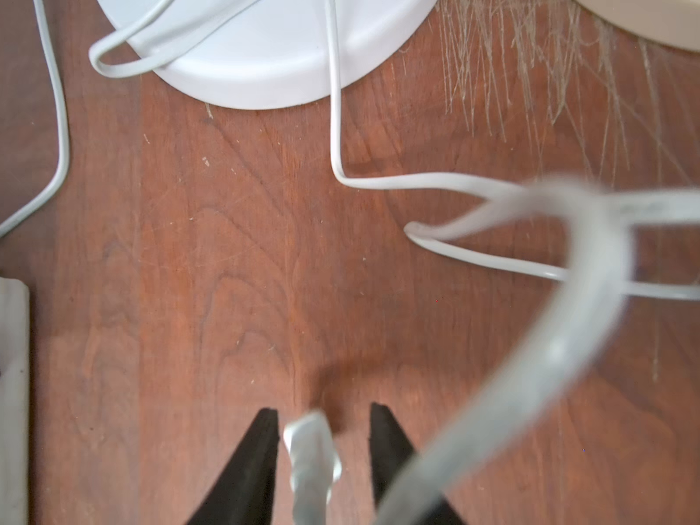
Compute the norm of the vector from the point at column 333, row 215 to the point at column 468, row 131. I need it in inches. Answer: 3 in.
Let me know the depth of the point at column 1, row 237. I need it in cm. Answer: 17 cm.
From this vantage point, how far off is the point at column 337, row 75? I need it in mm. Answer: 141 mm.
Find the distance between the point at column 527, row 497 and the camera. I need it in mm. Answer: 131 mm.
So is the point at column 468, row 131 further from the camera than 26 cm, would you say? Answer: No.
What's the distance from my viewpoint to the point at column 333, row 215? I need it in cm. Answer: 15 cm.
